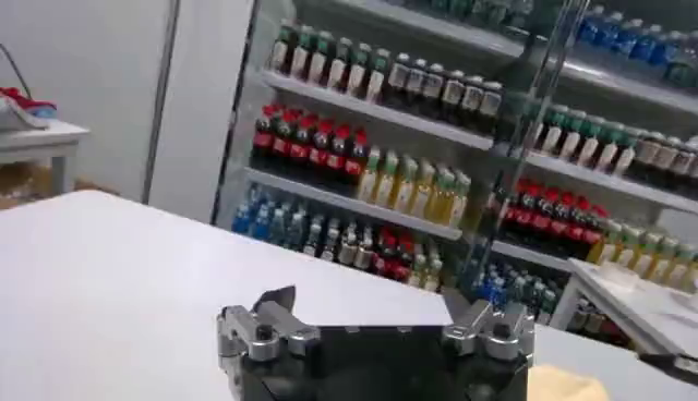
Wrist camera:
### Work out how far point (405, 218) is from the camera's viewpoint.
1.38 m

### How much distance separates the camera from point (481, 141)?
1.35 m

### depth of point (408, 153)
1.63 m

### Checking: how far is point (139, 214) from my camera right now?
0.60 m

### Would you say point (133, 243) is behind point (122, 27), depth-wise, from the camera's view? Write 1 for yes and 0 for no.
0

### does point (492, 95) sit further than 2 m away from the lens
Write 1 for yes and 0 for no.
0

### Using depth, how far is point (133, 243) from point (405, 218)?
1.01 m

